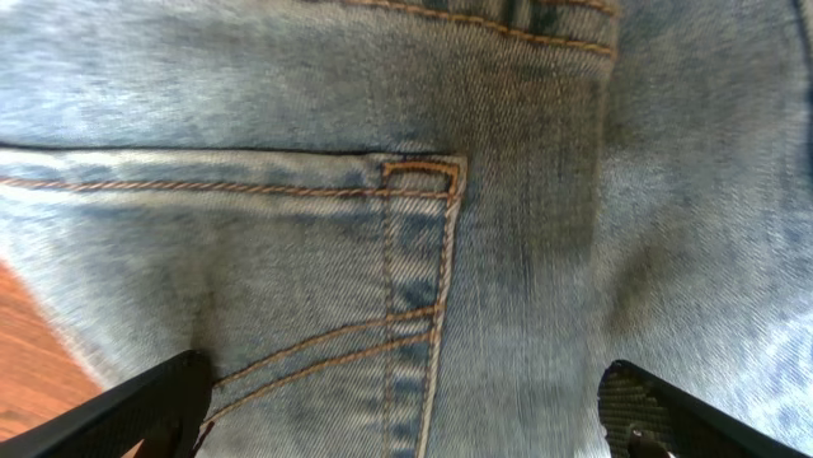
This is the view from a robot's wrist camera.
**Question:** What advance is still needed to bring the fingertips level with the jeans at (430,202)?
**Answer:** 1.0 in

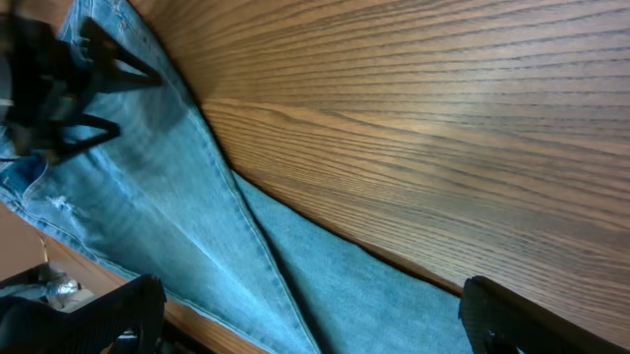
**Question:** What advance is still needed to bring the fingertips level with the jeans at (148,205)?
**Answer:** 13.2 in

